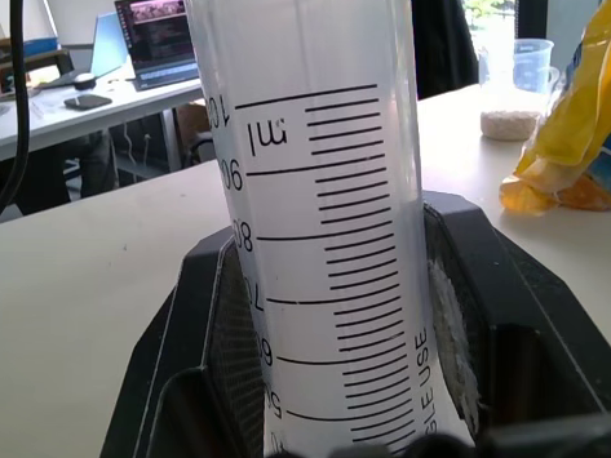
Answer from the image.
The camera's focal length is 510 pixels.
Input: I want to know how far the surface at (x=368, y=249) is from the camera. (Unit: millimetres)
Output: 76
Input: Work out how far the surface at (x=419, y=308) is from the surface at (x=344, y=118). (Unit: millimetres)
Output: 34
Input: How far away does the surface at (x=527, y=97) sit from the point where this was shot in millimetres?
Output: 487
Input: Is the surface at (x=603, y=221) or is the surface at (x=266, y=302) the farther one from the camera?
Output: surface at (x=603, y=221)
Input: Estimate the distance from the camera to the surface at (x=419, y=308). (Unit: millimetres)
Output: 84
